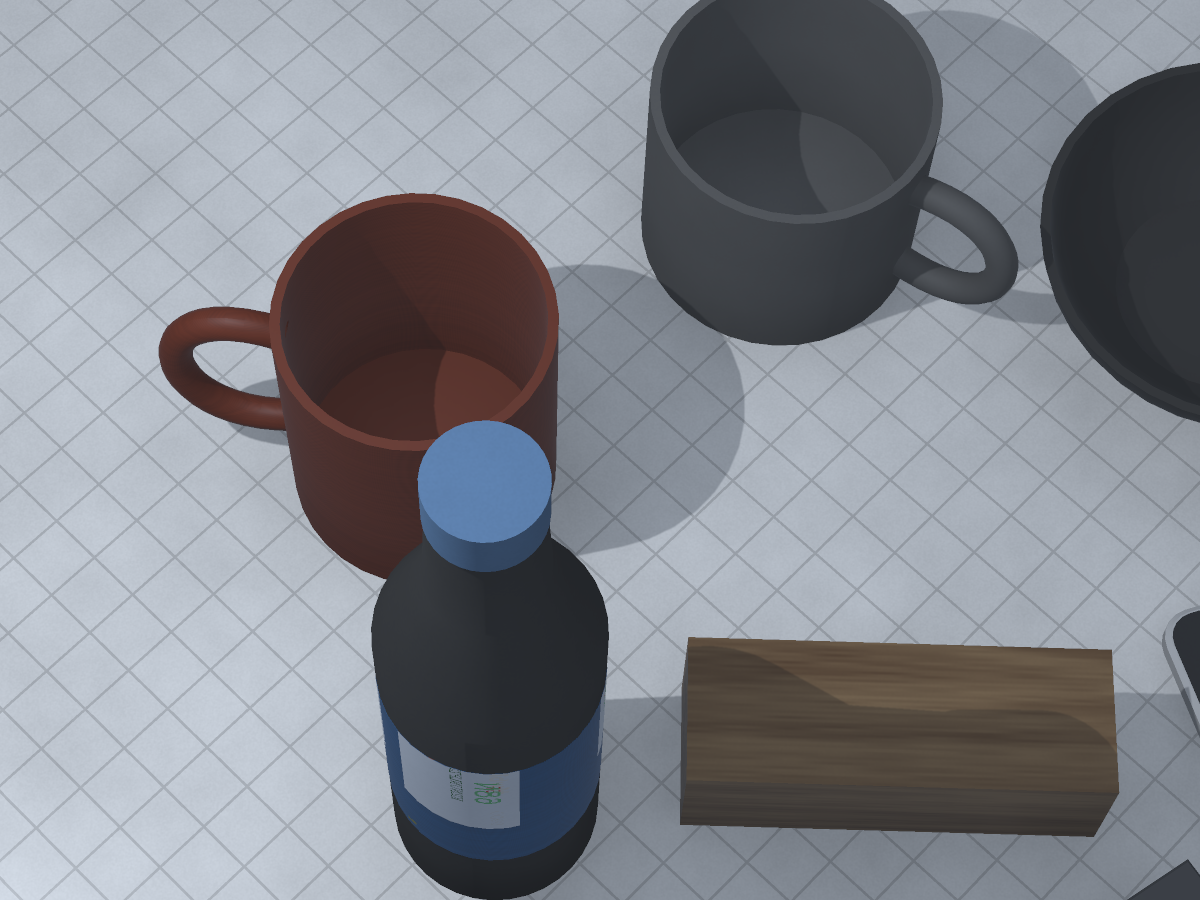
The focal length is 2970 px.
> To grasp the block at column 897, row 737, what opening width is needed, in centimeters? Answer in JSON.
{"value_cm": 5.7}
> How long would a straight line from the block at column 897, row 737 to the mug at column 387, row 359 be, in centimeters? Answer in JSON.
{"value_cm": 20.6}
> The length of the block at column 897, row 737 is what, in centimeters? Answer in JSON.
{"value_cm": 12.3}
> Out of the mug at column 387, row 359 and the bottle, which is closer in? Answer in JSON.
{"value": "bottle"}
